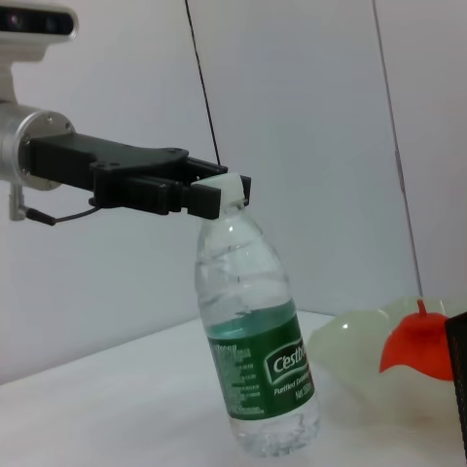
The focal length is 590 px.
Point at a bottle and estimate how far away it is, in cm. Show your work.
Position in the image: (247, 311)
Opposite edges: (204, 327), (294, 304)
Size in pixels = sqrt((294 - 204)^2 + (327 - 304)^2) = 93 px
True size ≈ 6.0 cm
Depth = focal length * true size / size in pixels = 590 * 6.0 / 93 = 38.1 cm
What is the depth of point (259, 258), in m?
0.375
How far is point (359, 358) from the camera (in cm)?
57.9
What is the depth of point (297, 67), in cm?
78.2
